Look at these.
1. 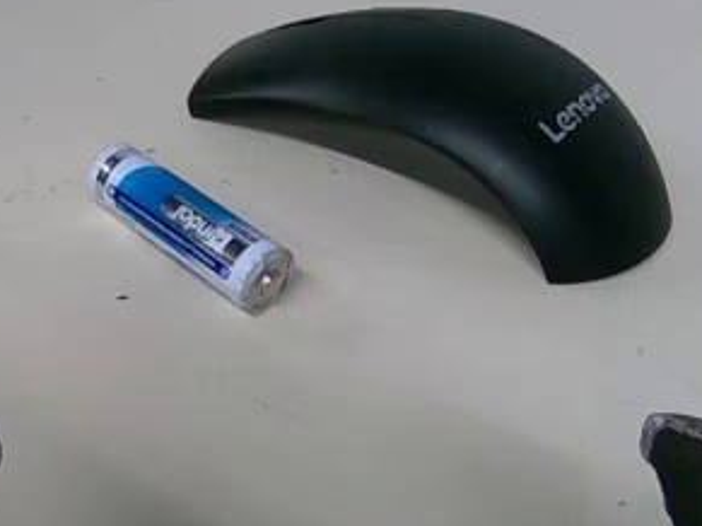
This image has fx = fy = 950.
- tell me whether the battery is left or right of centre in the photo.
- left
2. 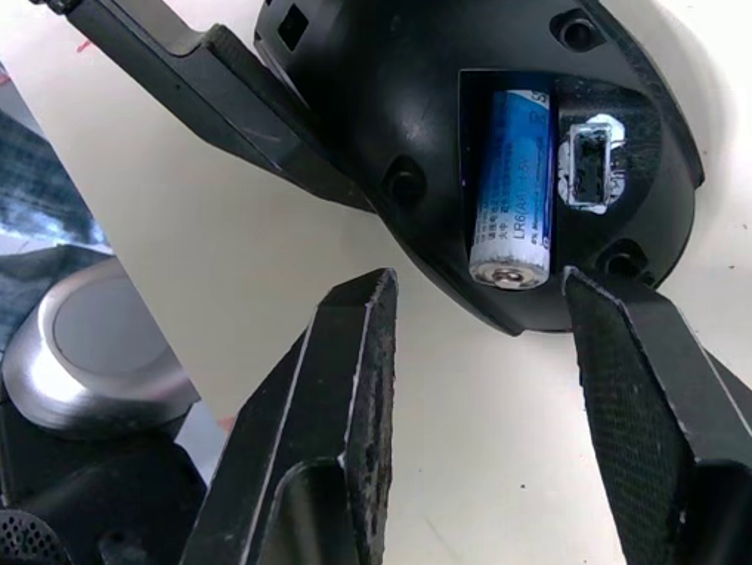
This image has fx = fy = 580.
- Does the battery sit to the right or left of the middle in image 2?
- right
